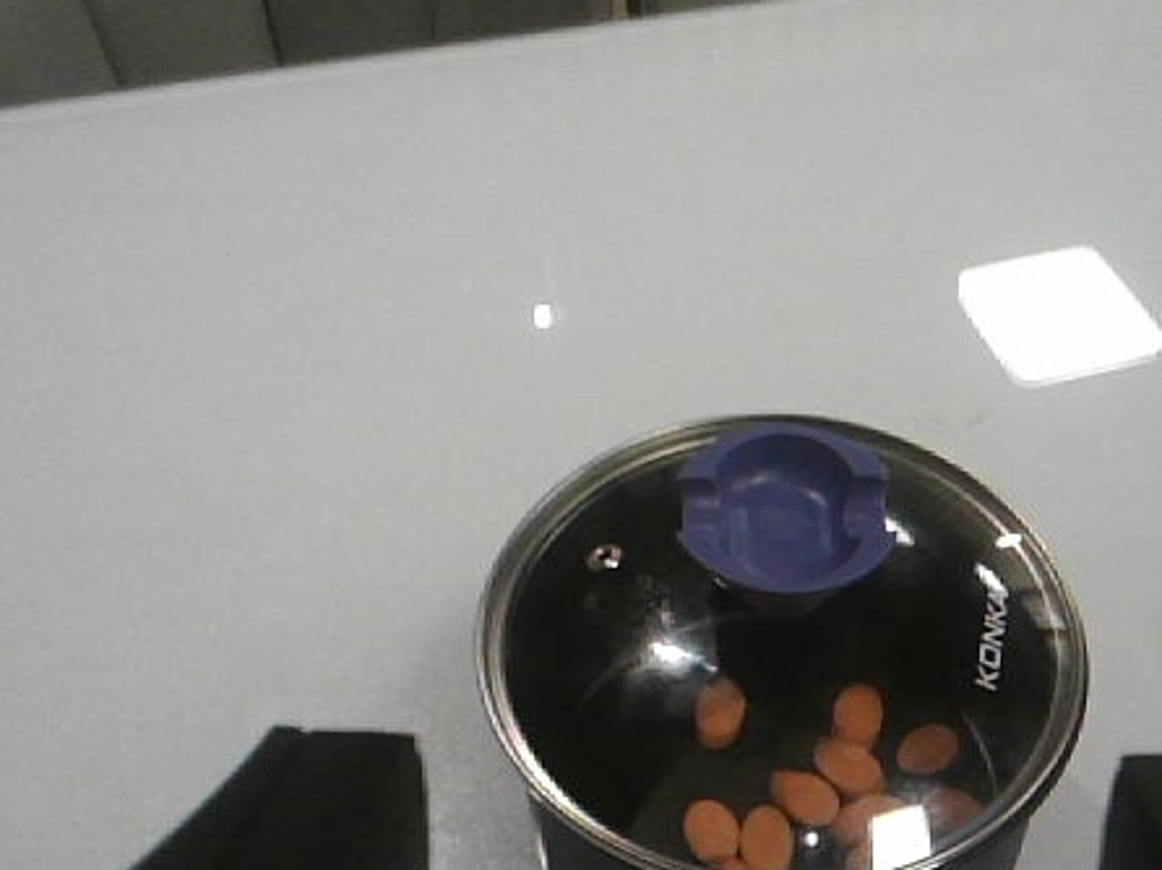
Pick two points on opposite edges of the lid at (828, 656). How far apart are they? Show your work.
Real span ≈ 17.0 cm
Opposite edges: (480, 656), (1085, 656)
Apparent span = 1085 − 480 = 605 px
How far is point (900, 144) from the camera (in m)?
0.72
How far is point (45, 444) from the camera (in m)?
0.54
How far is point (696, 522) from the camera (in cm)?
32.5
